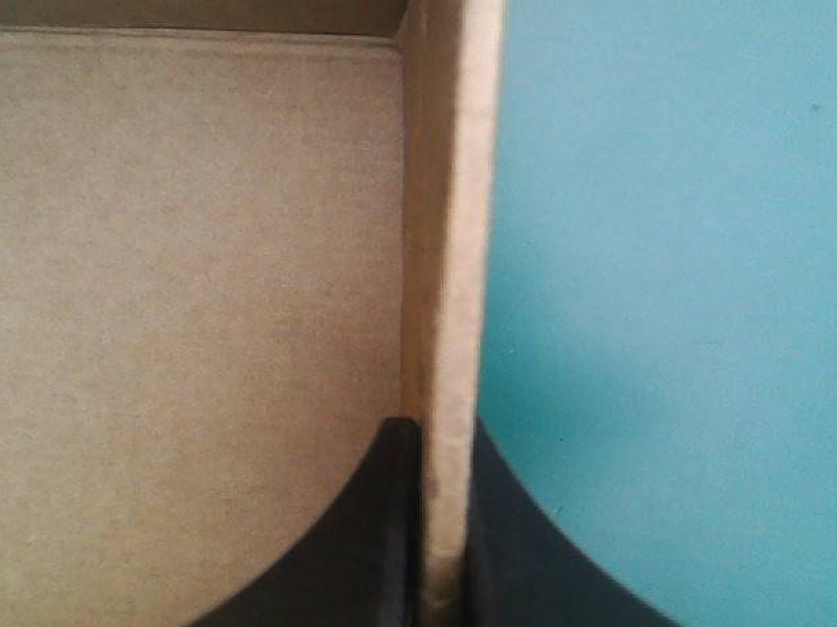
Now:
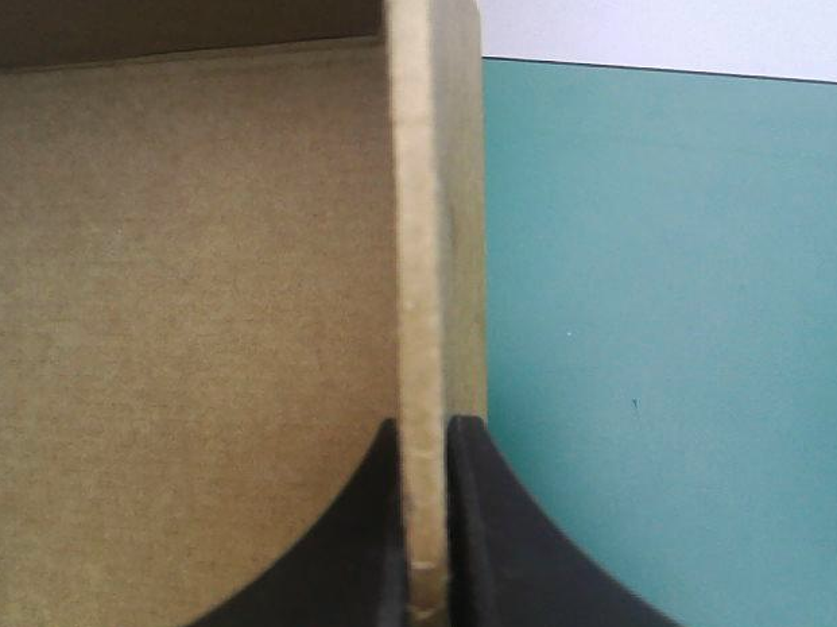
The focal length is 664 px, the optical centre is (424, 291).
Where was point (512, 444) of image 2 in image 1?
[532, 170]
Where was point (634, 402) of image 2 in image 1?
[796, 101]
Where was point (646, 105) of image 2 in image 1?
out of view
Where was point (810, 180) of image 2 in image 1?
out of view
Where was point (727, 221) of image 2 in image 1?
out of view
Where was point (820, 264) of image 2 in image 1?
out of view
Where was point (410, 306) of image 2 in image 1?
moved
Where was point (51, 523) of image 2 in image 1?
out of view
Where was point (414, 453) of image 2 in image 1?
moved
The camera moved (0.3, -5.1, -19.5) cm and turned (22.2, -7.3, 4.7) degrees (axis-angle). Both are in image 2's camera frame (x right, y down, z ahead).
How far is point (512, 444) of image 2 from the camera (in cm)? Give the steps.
Same point in image 1: (532, 170)
Lens distortion: small
Corrected for the turn = (532, 170) rotated by (-22.2, 7.3, -4.7) degrees = (623, 418)
Shift in x = 623 - 512 = 111 px
Pixels from centre = 623 - 424 = 199 px
Depth = (focal length * move right - pixels from centre * move ahead) / shift = (664 * 0.3 - 199 * (-19.5)) / 111 = (199.2 - (-3880.5)) / 111 = 4079.7 / 111 = 36.8 cm
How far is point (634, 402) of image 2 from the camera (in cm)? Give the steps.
Same point in image 1: (796, 101)
Lens distortion: small
Corrected for the turn = (796, 101) rotated by (-22.2, 7.3, -4.7) degrees = (889, 325)
Shift in x = 889 - 634 = 255 px
Pixels from centre = 889 - 424 = 465 px
Depth = (focal length * move right - pixels from centre * move ahead) / shift = (664 * 0.3 - 465 * (-19.5)) / 255 = (199.2 - (-9067.5)) / 255 = 9266.7 / 255 = 36.3 cm
